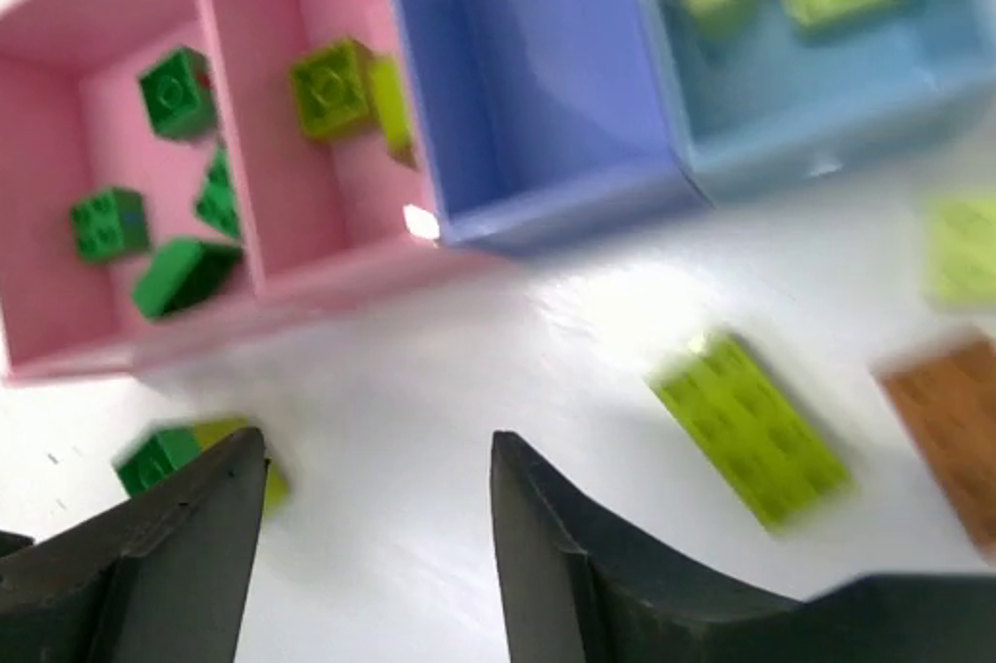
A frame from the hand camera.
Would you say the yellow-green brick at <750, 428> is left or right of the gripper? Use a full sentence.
With the gripper as reference, the yellow-green brick at <750, 428> sits to the right.
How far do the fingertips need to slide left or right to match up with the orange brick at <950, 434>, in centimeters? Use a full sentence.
The off-center distance of the orange brick at <950, 434> from the gripper centerline is 17.2 centimeters right.
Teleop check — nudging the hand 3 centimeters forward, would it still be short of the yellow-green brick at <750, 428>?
yes
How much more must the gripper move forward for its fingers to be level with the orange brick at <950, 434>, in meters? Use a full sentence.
Moving straight along its axis, the tool tip reaches the level of the orange brick at <950, 434> after 0.047 meters.
